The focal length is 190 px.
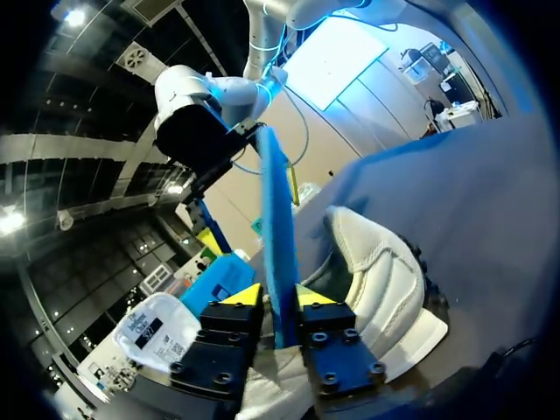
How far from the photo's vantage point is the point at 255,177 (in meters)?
2.19

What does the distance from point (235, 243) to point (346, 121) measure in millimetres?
2118

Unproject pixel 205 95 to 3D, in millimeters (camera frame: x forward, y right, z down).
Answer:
(211, -105, -170)

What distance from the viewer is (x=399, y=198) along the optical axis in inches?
10.71

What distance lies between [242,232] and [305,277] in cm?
213.3

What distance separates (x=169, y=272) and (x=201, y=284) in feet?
9.65

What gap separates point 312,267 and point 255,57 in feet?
2.14

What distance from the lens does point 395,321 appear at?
7.6 centimetres

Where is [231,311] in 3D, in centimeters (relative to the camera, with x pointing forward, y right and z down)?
(7.7, -2.2, 4.6)

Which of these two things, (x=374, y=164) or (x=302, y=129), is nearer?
(x=374, y=164)

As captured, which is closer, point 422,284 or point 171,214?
point 422,284

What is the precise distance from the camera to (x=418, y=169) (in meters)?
0.27

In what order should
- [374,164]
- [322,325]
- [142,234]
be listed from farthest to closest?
[142,234] > [374,164] > [322,325]

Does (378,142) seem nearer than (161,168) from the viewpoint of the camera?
Yes

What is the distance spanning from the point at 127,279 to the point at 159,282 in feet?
12.26

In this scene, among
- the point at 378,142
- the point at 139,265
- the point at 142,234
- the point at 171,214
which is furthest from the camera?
the point at 171,214

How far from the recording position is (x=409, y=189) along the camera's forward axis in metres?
0.26

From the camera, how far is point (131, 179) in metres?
5.01

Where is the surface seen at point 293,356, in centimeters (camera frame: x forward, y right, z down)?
(7.2, 0.8, 7.1)

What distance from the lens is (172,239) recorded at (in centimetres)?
690.7

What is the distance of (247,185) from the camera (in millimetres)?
2240

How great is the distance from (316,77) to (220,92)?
172.0cm

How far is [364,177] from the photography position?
1.695 ft
